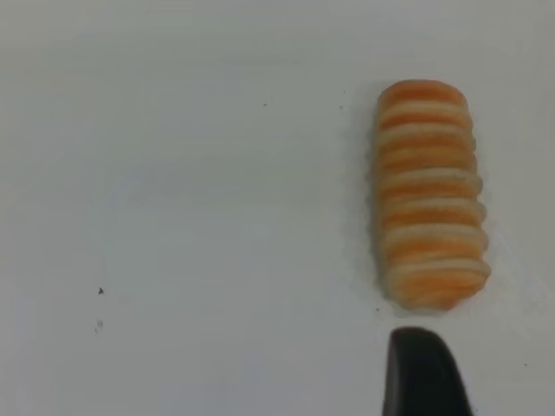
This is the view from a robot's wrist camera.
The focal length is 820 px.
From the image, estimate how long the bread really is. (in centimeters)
14.4 centimeters

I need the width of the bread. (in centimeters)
6.5 centimeters

